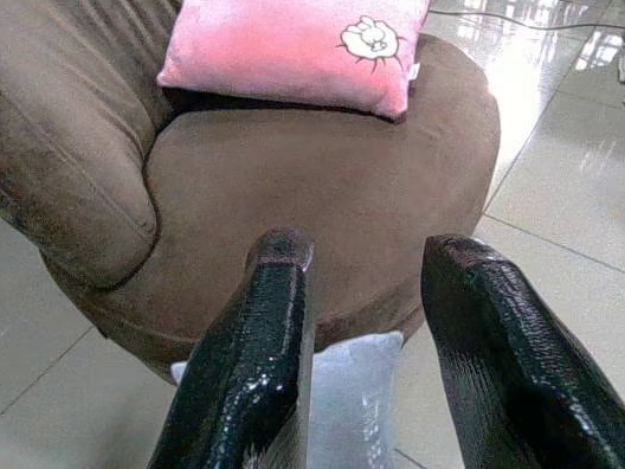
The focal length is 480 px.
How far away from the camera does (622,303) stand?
0.896m

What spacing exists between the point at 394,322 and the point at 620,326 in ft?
1.658

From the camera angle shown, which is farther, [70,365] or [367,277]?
[70,365]

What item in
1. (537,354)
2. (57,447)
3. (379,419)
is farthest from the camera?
(57,447)

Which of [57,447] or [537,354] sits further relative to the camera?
[57,447]

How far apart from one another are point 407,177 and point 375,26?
8.87 inches

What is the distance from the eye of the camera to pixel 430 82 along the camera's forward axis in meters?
0.765

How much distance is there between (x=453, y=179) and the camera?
2.155 ft

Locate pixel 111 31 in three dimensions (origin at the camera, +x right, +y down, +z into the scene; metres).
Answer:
(-0.292, -0.295, 0.692)

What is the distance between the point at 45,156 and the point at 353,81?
0.396 m

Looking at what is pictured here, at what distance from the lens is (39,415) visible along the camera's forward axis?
91.2cm

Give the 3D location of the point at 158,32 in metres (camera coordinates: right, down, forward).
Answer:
(-0.243, -0.317, 0.745)

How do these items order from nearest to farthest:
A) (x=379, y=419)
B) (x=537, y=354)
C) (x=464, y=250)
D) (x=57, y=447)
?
(x=537, y=354)
(x=464, y=250)
(x=379, y=419)
(x=57, y=447)

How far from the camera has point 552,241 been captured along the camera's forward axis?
1.002 metres

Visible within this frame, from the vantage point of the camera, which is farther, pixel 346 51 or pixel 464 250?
pixel 346 51

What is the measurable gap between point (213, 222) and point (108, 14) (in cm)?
34.7

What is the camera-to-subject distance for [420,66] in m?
0.806

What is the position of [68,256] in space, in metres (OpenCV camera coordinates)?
(-0.271, 0.024, 0.542)

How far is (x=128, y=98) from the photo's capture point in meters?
0.719

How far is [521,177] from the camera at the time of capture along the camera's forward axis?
44.38 inches

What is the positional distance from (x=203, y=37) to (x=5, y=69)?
282mm

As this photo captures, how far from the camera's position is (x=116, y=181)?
57.4cm

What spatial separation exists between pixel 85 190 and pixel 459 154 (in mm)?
488
